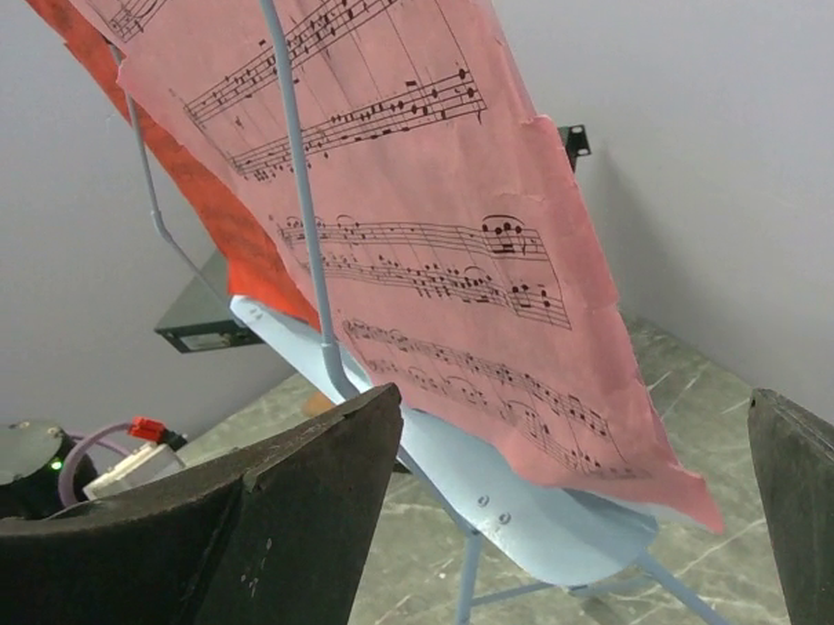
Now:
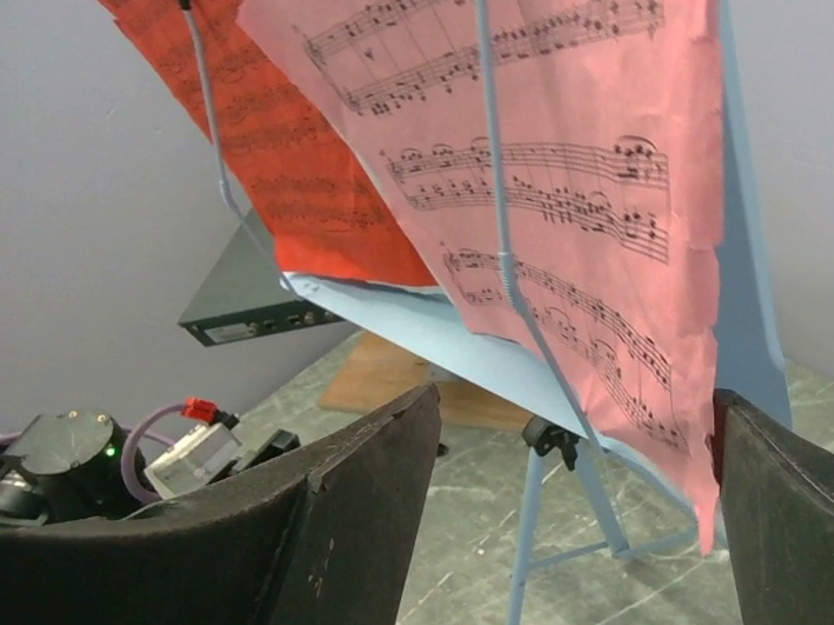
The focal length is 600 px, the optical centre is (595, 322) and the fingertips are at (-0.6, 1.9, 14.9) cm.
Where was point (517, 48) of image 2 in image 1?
[351, 132]
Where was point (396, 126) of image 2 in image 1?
[277, 193]
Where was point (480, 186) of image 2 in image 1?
[353, 262]
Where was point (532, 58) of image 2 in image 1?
[368, 142]
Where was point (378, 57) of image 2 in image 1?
[246, 126]
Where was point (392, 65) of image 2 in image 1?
[259, 135]
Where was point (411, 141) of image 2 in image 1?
[292, 209]
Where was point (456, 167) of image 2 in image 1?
[331, 241]
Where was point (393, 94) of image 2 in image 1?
[267, 163]
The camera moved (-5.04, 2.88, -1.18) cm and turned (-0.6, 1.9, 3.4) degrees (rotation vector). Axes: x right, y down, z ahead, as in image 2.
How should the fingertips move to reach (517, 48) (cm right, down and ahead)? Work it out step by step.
Same point in image 1: (351, 132)
Lens distortion: small
Corrected for the turn = (351, 132) rotated by (0.6, -1.9, -3.4) degrees = (315, 138)
Parallax in x = 315 - 517 = -202 px
Pixels from centre = 315 - 595 = -280 px
Depth = (focal length * move right - pixels from centre * move ahead) / parallax = (600 * (-5.04) - (-280) * (-1.18)) / (-202) = (-3024 - 330.4) / (-202) = -3354.4 / (-202) = 16.6 cm
Right of the camera = (x - centre x) * depth / focal length = (517 - 595) * 16.6 / 600 = -2.2 cm
Down from the camera = (y - centre y) * depth / focal length = (48 - 322) * 16.6 / 600 = -7.6 cm
Offset = (right, down, depth) - fingertips = (-2.2, -7.6, 16.6) - (-0.6, 1.9, 14.9) = (-1.6, -9.5, 1.7) cm
Between the fingers? no
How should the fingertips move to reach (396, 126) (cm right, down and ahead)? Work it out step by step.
Same point in image 1: (277, 193)
Lens distortion: small
Corrected for the turn = (277, 193) rotated by (0.6, -1.9, -3.4) degrees = (243, 204)
Parallax in x = 243 - 396 = -153 px
Pixels from centre = 243 - 595 = -352 px
Depth = (focal length * move right - pixels from centre * move ahead) / parallax = (600 * (-5.04) - (-352) * (-1.18)) / (-153) = (-3024 - 415.36) / (-153) = -3439.36 / (-153) = 22.5 cm
Right of the camera = (x - centre x) * depth / focal length = (396 - 595) * 22.5 / 600 = -7.5 cm
Down from the camera = (y - centre y) * depth / focal length = (126 - 322) * 22.5 / 600 = -7.3 cm
Offset = (right, down, depth) - fingertips = (-7.5, -7.3, 22.5) - (-0.6, 1.9, 14.9) = (-6.9, -9.2, 7.6) cm
Between the fingers? no
